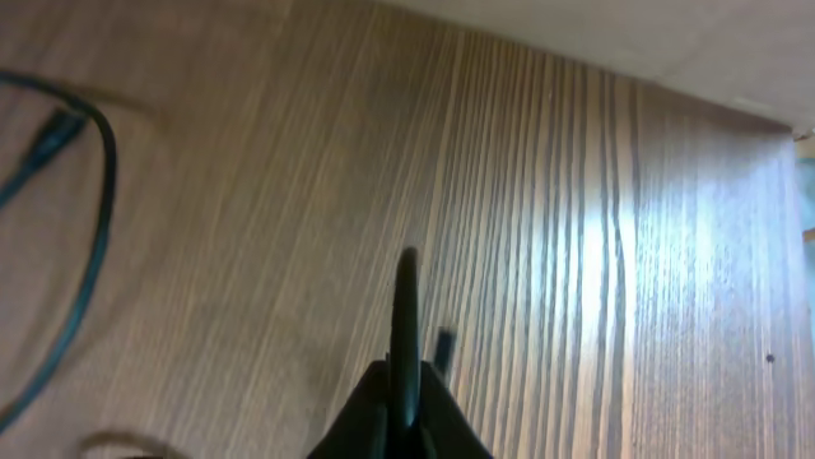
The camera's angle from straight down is 18°.
